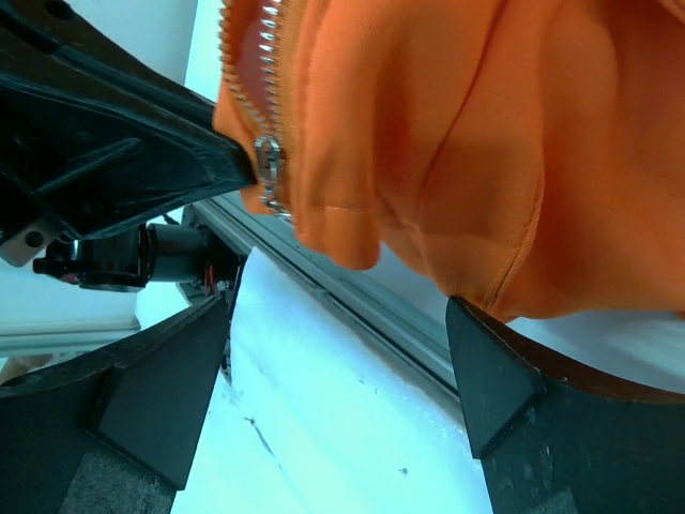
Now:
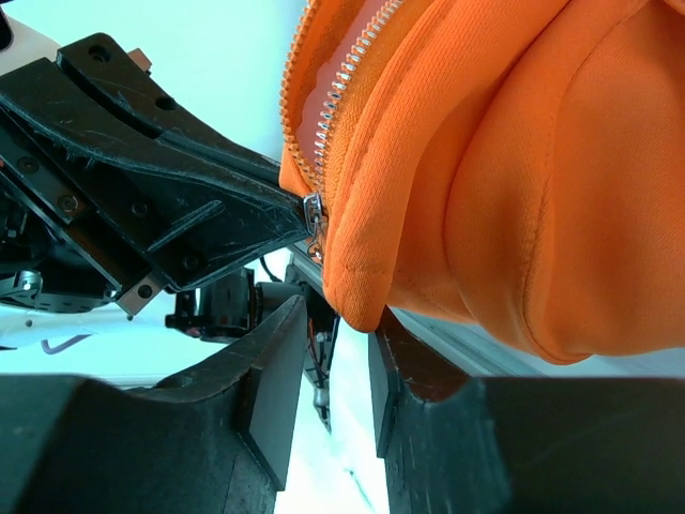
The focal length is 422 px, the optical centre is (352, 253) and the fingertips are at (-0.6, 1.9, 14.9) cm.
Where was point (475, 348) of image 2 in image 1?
[382, 300]
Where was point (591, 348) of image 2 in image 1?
[522, 312]
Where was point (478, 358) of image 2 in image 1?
[386, 311]
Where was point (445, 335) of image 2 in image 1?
[353, 287]
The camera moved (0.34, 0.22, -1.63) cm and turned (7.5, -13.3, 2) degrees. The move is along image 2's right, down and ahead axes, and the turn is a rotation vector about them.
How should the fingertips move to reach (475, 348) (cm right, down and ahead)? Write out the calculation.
In image 1: (382, 300)
Lens distortion: small
Without the rotation = (382, 300) rotated by (-7.5, 13.3, -2) degrees = (489, 358)
Parallax in x = 489 − 475 = 14 px
Pixels from centre = 489 − 352 = 137 px
Depth = (focal length × move right − pixels from centre × move ahead) / parallax = (422 × 0.34 − 137 × (-1.63)) / 14 = (143.48 − (-223.31)) / 14 = 366.79 / 14 = 26.2 cm
Right of the camera = (x − centre x) × depth / focal length = (475 − 352) × 26.2 / 422 = 7.6 cm
Down from the camera = (y − centre y) × depth / focal length = (348 − 253) × 26.2 / 422 = 5.9 cm
Offset = (right, down, depth) − fingertips = (7.6, 5.9, 26.2) − (-0.6, 1.9, 14.9) = (8.2, 4.0, 11.3) cm
Is that point where the fingertips would close? no
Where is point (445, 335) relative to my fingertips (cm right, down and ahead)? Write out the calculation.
In image 1: (353, 287)
Lens distortion: small
Without the rotation = (353, 287) rotated by (-7.5, 13.3, -2) degrees = (456, 344)
Parallax in x = 456 − 445 = 11 px
Pixels from centre = 456 − 352 = 104 px
Depth = (focal length × move right − pixels from centre × move ahead) / parallax = (422 × 0.34 − 104 × (-1.63)) / 11 = (143.48 − (-169.52)) / 11 = 313 / 11 = 28.5 cm
Right of the camera = (x − centre x) × depth / focal length = (445 − 352) × 28.5 / 422 = 6.3 cm
Down from the camera = (y − centre y) × depth / focal length = (335 − 253) × 28.5 / 422 = 5.5 cm
Offset = (right, down, depth) − fingertips = (6.3, 5.5, 28.5) − (-0.6, 1.9, 14.9) = (6.9, 3.6, 13.6) cm
Is that point where the fingertips would close? no
